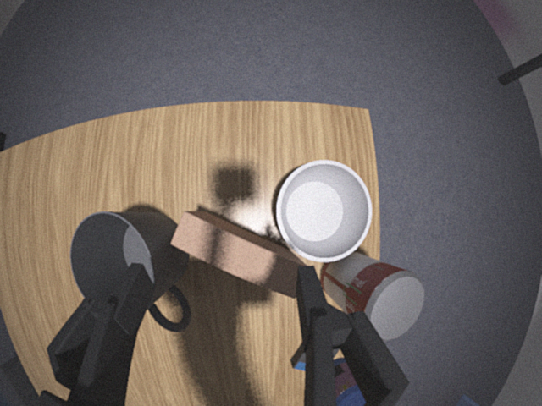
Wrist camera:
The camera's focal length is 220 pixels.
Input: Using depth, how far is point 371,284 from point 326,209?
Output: ~12.4 cm.
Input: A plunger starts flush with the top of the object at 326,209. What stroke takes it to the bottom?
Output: ~4.3 cm.
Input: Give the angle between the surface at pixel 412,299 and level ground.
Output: ~0 degrees.
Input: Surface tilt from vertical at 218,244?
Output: ~90 degrees.
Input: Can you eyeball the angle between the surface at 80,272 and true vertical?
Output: ~0 degrees.
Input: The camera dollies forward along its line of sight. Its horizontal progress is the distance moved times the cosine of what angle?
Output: ~84 degrees.
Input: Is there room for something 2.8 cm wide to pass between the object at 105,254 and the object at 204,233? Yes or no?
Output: No.
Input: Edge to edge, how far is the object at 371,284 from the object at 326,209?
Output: ~0.6 cm.
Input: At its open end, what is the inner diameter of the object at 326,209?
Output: ~9.9 cm.
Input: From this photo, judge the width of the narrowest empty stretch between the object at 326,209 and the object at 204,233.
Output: ~0.3 cm.
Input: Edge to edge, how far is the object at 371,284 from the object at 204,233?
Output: ~4.6 cm.
